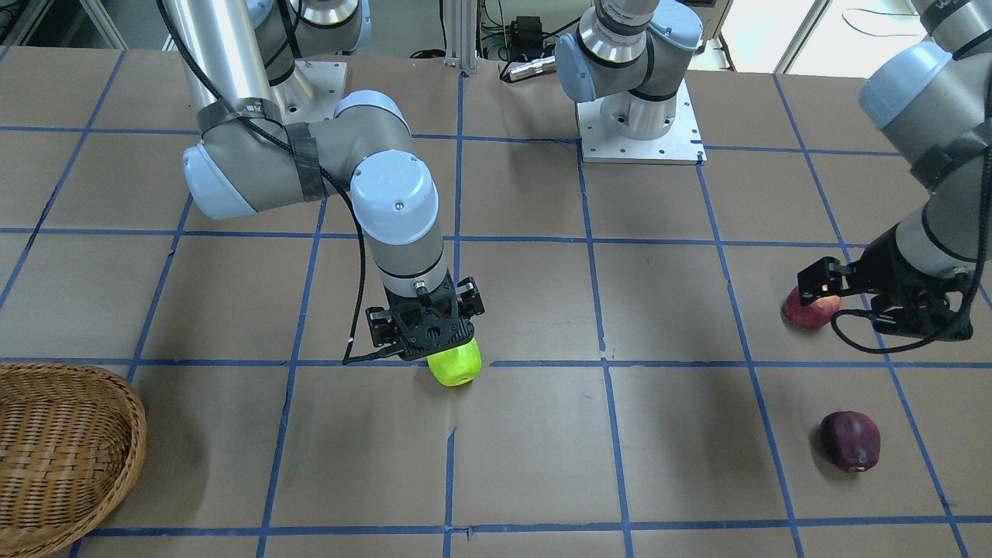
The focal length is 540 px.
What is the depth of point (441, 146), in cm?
108.2
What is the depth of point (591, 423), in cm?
81.5
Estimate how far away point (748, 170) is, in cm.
108.8
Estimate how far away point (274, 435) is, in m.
0.784
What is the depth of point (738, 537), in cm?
74.6
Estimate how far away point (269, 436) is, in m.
0.785
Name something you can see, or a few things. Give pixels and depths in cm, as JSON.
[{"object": "dark purple apple", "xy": [850, 439], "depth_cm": 75.7}, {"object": "wicker basket", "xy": [74, 437], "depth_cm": 75.0}]
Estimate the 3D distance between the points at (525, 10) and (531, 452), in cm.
212.8
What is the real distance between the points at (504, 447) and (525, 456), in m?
0.032
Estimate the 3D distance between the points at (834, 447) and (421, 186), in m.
0.697
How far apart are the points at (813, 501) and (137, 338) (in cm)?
104.5
